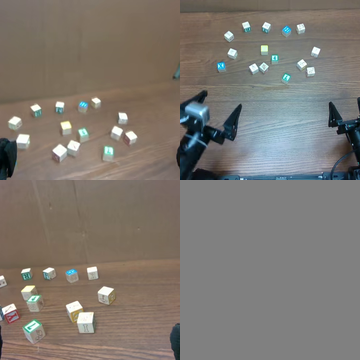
Prompt: What distance is pixel <115, 347> from the camera at?
a. 69 millimetres
b. 184 millimetres
c. 113 millimetres
d. 300 millimetres
Response: d

Prompt: Measure how far the brown cardboard wall @ <134, 218> and pixel <129, 202> are from each other.
a. 54 millimetres
b. 25 millimetres
c. 78 millimetres
d. 37 millimetres
Response: a

Prompt: Can you see whether pixel <9, 312> or pixel <129, 224> is farther from the camera?
a. pixel <9, 312>
b. pixel <129, 224>
Response: b

Prompt: Let me know whether pixel <64, 314> is farther from the camera than 700 millimetres.
a. Yes
b. No
Response: b

